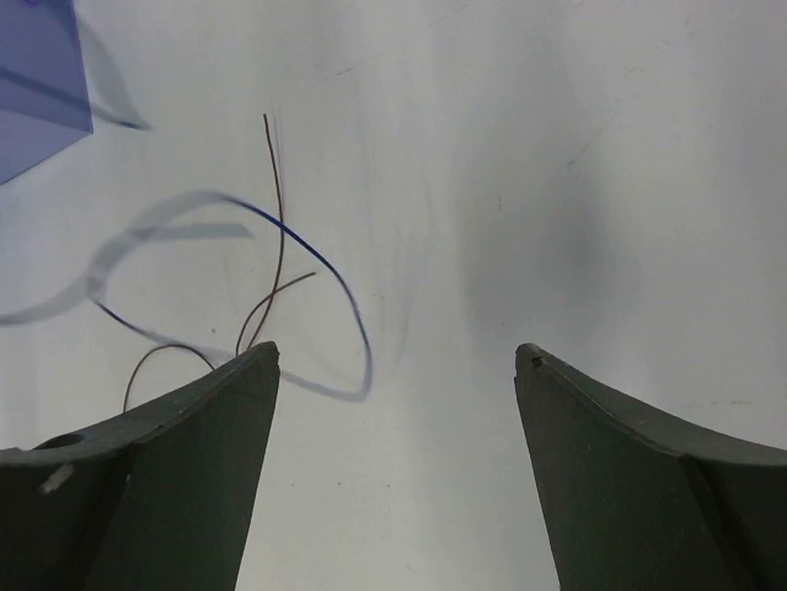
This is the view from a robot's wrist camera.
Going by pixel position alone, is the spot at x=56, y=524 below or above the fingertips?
below
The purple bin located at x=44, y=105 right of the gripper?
no
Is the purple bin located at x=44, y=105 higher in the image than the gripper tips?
yes
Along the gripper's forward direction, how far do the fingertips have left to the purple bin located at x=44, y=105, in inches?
11.0
